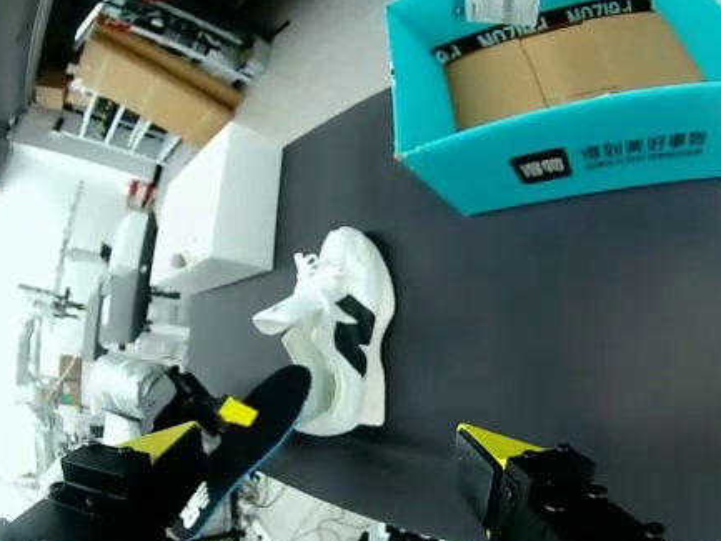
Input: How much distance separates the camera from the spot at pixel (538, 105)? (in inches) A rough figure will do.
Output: Its depth is about 15 in.
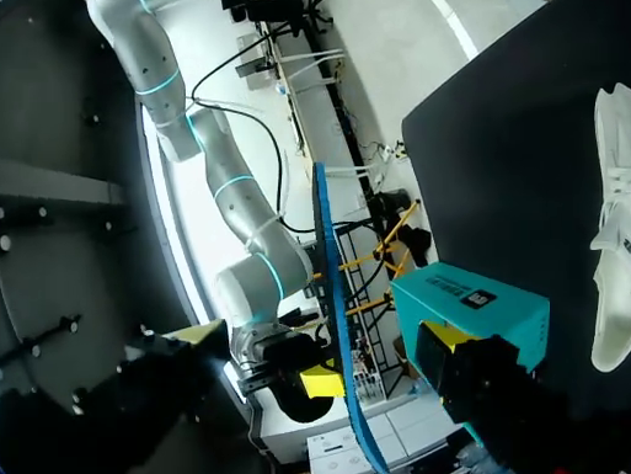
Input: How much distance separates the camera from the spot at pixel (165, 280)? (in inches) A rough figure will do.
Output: Its depth is about 111 in.
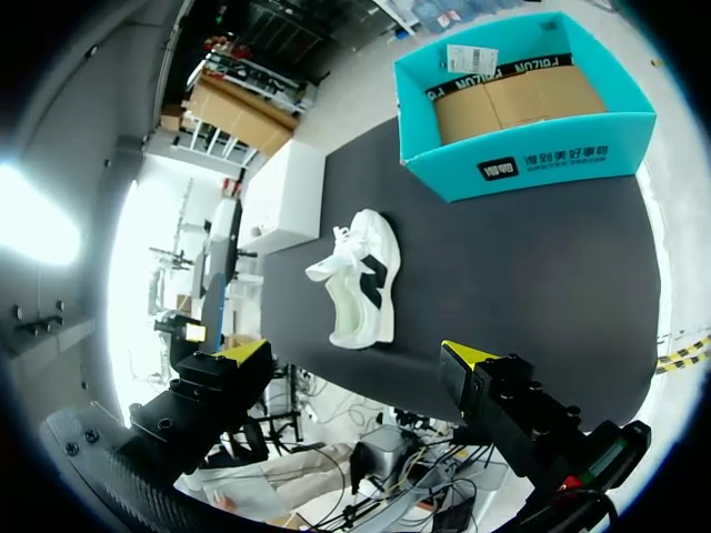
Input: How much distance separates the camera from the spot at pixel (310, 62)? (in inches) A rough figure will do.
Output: Its depth is about 135 in.
